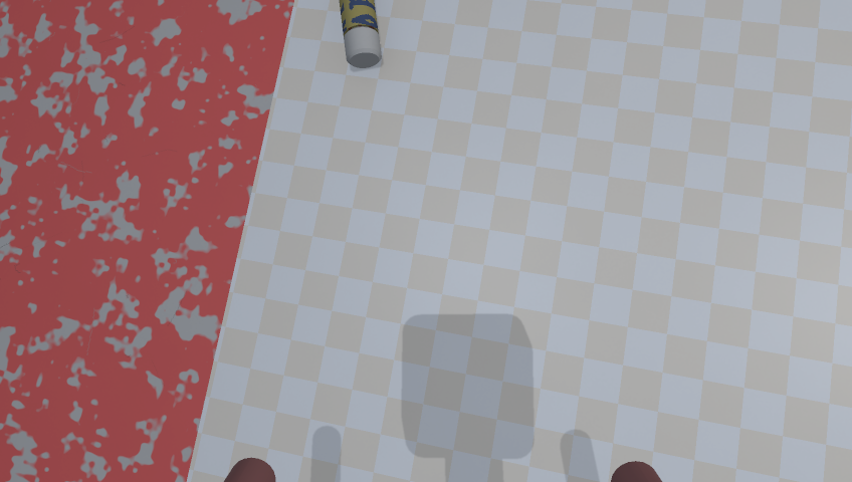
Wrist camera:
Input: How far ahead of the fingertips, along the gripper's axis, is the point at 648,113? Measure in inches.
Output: Approximately 3.2 inches.
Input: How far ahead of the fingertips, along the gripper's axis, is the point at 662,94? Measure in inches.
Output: Approximately 3.3 inches.
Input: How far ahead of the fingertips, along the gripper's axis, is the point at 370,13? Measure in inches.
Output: Approximately 3.5 inches.
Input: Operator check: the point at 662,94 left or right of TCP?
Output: I'm going with right.
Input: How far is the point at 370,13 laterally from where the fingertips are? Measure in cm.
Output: Approximately 2.4 centimetres left.
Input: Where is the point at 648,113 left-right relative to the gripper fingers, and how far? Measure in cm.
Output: Probably 6.6 centimetres right.
